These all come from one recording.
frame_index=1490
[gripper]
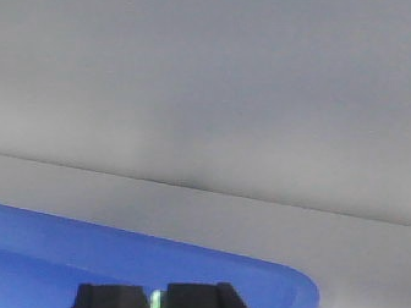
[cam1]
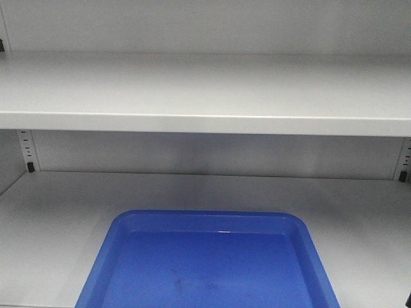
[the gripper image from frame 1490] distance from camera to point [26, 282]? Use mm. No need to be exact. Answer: About 435 mm
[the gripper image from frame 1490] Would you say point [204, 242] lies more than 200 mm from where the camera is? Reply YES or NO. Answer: YES
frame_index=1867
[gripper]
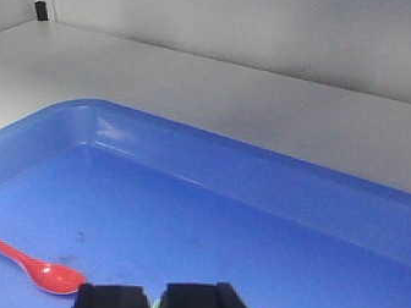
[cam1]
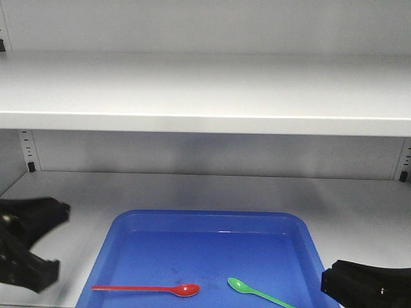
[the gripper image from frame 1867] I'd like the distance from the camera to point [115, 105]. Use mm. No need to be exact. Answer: About 452 mm
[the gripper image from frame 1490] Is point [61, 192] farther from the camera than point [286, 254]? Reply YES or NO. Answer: YES
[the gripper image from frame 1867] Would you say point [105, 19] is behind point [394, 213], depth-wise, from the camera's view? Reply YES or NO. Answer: YES
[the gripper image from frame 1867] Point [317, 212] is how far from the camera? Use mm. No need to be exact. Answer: About 361 mm
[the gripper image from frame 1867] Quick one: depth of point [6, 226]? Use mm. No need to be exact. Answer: About 367 mm
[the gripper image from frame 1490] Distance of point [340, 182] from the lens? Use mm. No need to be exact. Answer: About 572 mm
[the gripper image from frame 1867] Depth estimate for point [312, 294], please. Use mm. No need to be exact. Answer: About 314 mm
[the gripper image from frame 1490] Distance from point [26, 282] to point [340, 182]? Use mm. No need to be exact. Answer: About 298 mm
